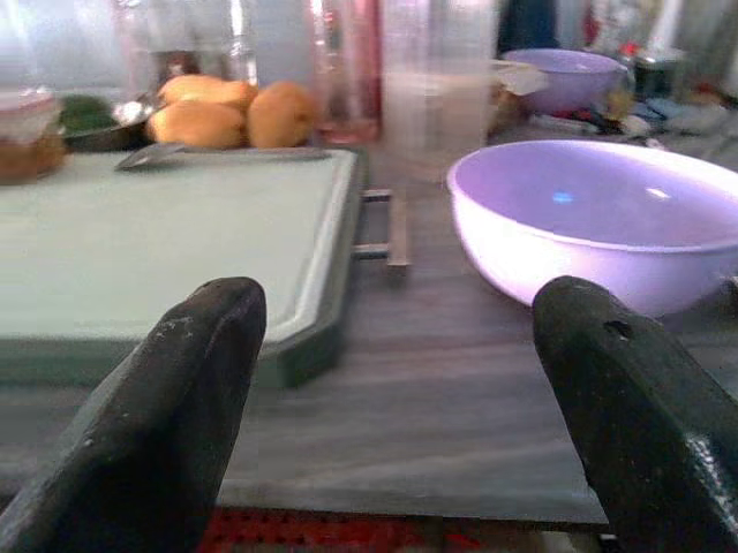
Q: Is it the case that the surface at (280, 262) is closer to the camera than the surface at (337, 90)? Answer yes or no.
A: Yes
Q: Report the point-to-point distance between the surface at (536, 480) and the surface at (362, 330). In inches, please.
A: Around 4.1 inches
Q: Which is farther from the spot the photo was taken from, the surface at (536, 480) or the surface at (362, 330)?
A: The surface at (362, 330)
Q: If I'm looking through this camera, how far away is the surface at (414, 380), in inches?
A: Around 7.8 inches
Q: What is the true 3D distance from the surface at (631, 312) to the surface at (337, 90), in inches?
A: Around 18.6 inches
Q: please estimate depth for the surface at (347, 199)
In inches, please.
A: Around 12.5 inches
Q: please estimate depth for the surface at (631, 312)
In inches, please.
A: Around 3.1 inches
Q: Let me check the distance from the surface at (414, 380) to the surface at (347, 199). In inches, please.
A: Around 6.2 inches
